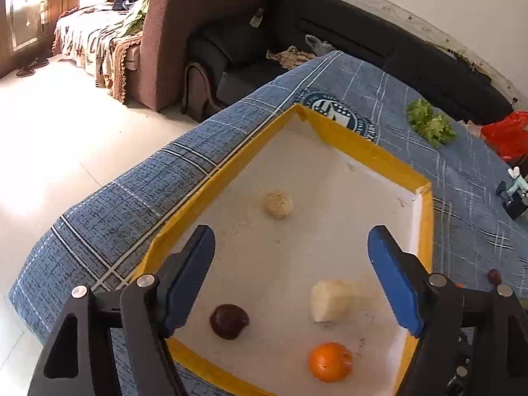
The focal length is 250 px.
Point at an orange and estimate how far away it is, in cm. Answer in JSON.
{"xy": [330, 362], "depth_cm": 13.6}
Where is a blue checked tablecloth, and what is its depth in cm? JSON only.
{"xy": [129, 205], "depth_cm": 19.1}
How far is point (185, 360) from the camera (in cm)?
10.7
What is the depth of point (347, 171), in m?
0.334
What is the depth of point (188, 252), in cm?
9.2
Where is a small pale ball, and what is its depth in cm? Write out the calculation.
Location: (278, 204)
Endpoints: (265, 194), (290, 213)
Size in the image = sqrt((290 - 265)^2 + (213 - 194)^2) = 31 px
Real size: about 3.0 cm
Distance from the camera = focal length * real size / size in the image = 250 * 3.0 / 31 = 24.2 cm
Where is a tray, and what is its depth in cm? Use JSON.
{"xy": [359, 148], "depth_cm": 34.0}
